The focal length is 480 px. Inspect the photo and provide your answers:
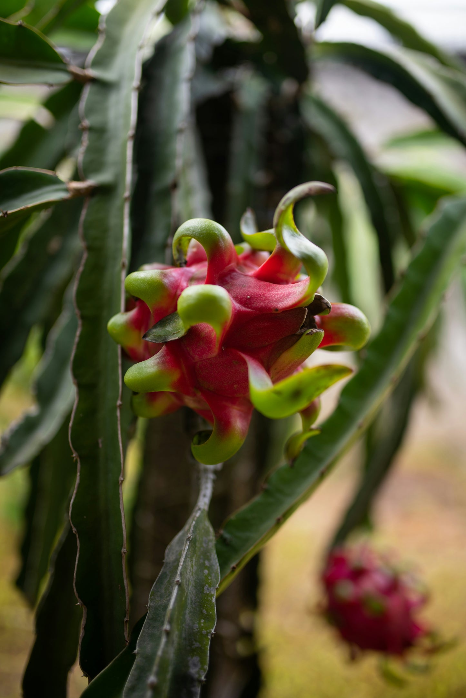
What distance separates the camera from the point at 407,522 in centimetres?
193

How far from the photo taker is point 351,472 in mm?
2355

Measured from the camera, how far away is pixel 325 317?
0.32m

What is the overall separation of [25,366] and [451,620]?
1.60m

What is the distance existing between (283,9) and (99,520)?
25.1 inches

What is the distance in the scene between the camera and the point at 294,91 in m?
0.78

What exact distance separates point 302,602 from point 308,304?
1.46 m

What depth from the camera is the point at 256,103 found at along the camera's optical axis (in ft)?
2.39

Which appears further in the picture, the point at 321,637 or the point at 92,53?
the point at 321,637

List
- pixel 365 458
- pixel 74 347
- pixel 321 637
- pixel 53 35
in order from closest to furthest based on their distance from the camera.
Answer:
1. pixel 74 347
2. pixel 53 35
3. pixel 365 458
4. pixel 321 637

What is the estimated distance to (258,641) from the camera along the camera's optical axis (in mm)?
1179

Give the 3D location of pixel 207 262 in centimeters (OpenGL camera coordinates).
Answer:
(-2, 6, -31)

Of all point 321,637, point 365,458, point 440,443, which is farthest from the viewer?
point 440,443

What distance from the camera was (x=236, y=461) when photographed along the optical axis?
2.24 feet

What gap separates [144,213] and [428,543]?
174cm

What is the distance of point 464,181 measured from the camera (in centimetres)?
104

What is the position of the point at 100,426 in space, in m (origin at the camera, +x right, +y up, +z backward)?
(-0.09, -0.05, -0.34)

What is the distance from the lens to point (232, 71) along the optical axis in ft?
2.60

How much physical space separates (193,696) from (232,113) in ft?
2.47

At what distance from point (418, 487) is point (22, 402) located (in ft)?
6.07

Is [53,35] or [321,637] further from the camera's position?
[321,637]

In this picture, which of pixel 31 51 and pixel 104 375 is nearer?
pixel 104 375

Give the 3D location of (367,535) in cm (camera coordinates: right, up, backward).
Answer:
(29, -40, -104)
